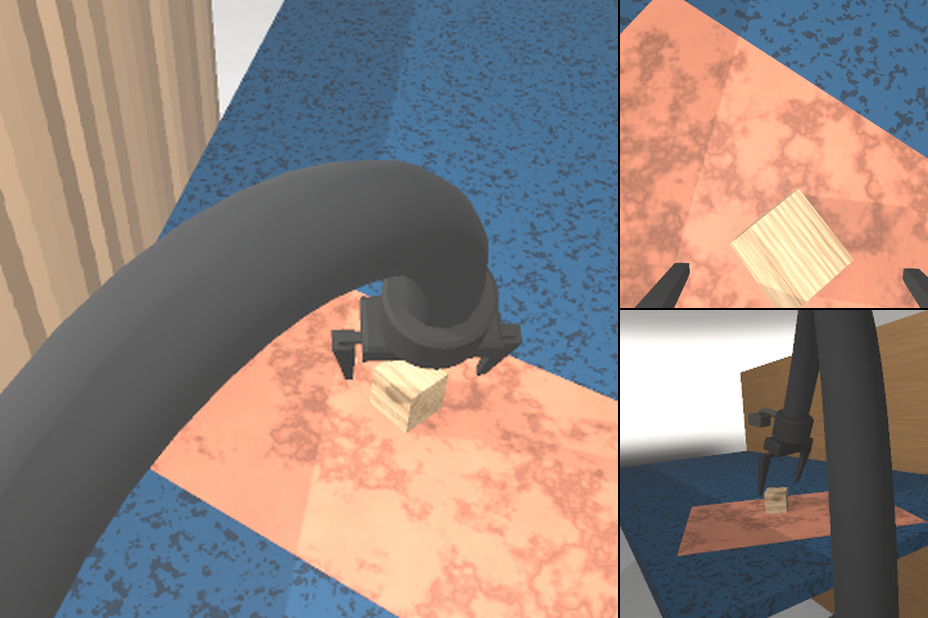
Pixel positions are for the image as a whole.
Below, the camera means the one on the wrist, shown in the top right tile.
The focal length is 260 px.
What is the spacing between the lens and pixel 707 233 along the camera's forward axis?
17.3cm

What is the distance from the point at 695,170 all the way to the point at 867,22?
17.9cm

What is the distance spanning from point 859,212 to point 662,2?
220 millimetres

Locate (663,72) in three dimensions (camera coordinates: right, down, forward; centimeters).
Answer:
(-8.3, -6.1, 19.5)

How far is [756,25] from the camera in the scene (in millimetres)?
207

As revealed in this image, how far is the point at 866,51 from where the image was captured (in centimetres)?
20.6

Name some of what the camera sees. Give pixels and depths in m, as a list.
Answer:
- block (791, 252): 0.130 m

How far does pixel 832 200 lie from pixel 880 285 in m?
0.06

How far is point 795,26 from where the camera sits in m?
0.21

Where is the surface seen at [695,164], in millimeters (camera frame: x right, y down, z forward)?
(-55, 7, 182)

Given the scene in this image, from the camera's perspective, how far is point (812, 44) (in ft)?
0.67

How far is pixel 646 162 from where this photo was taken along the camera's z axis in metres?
0.18

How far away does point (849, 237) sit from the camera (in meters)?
0.18

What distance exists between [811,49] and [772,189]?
0.11 metres

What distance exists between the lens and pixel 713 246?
172 millimetres
